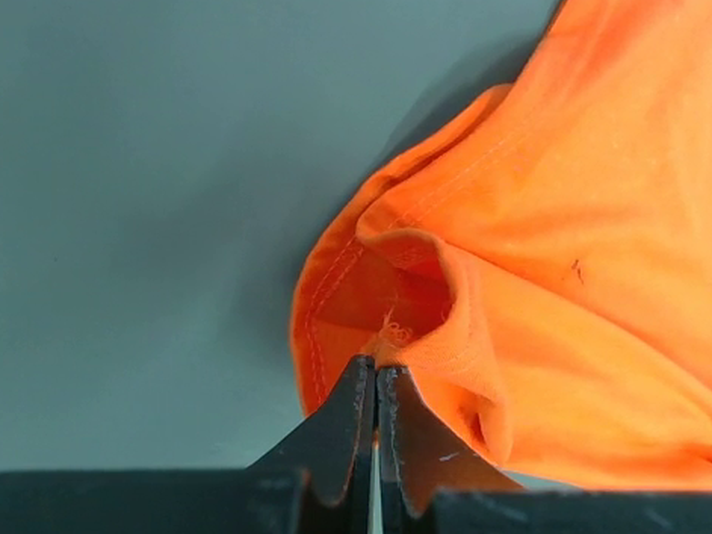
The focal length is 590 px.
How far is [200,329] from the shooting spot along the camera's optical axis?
0.19 meters

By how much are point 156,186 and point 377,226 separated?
0.235 feet

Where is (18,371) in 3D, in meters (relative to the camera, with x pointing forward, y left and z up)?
(0.166, 0.095, -0.029)

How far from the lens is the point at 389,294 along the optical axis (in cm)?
20.1

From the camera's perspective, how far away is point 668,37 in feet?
0.83

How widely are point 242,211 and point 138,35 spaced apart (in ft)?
0.19

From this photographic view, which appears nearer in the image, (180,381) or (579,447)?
(180,381)

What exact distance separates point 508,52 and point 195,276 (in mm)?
143

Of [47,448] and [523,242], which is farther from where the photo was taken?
[523,242]

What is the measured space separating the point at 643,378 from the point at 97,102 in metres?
0.25

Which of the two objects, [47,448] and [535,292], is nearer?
[47,448]

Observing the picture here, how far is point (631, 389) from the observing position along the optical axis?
263 mm

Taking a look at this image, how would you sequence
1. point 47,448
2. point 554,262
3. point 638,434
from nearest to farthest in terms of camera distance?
point 47,448, point 554,262, point 638,434

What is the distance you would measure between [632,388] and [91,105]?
0.798ft

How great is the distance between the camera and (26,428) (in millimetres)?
169

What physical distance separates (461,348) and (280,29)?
0.12 meters

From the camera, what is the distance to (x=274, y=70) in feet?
0.61

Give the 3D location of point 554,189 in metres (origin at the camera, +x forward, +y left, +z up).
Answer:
(0.236, -0.080, 0.031)

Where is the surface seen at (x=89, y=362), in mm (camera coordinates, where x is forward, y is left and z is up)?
(174, 78, -28)

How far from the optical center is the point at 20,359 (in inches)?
6.54

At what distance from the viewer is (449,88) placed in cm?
21.6

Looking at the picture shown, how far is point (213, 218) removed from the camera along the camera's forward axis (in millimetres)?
185

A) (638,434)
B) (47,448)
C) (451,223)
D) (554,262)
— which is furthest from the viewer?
(638,434)
